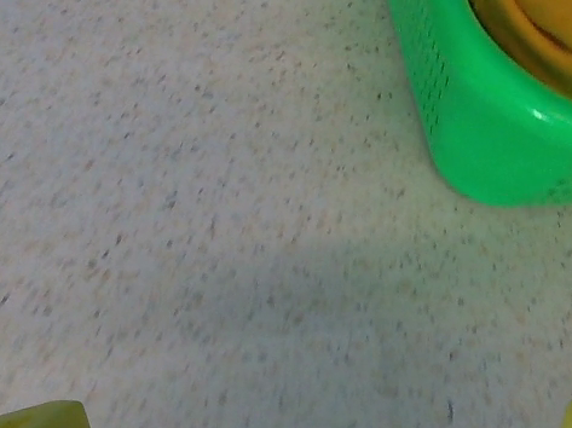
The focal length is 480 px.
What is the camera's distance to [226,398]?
18.1 centimetres

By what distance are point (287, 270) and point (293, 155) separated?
0.063m

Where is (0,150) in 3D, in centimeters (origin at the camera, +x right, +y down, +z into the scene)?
(-13.2, -2.9, 22.9)

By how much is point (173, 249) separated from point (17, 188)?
7.6cm

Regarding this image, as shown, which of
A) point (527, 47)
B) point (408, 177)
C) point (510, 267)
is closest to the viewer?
point (527, 47)

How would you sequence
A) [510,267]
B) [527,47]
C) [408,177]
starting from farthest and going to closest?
[408,177]
[510,267]
[527,47]

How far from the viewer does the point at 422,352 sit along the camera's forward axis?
0.197 m

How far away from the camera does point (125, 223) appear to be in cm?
21.6

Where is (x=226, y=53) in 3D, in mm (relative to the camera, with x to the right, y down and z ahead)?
(-33, -89, 274)

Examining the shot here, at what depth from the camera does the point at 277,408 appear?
0.181 metres

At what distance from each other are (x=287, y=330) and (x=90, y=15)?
0.211m

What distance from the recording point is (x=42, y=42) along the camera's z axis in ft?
0.870

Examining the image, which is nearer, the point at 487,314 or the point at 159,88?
the point at 487,314

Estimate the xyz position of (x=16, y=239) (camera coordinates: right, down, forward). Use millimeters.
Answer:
(-114, 11, 207)

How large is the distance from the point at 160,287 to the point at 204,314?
0.89 inches

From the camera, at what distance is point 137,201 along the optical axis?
222mm

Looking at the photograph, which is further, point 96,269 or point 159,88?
point 159,88

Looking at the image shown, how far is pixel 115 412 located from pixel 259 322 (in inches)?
2.52

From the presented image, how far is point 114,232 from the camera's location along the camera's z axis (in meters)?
0.213

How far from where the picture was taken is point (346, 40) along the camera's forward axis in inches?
11.38

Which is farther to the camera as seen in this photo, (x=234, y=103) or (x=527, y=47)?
(x=234, y=103)

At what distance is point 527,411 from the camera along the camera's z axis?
0.614 ft

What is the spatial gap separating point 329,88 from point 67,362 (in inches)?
7.37
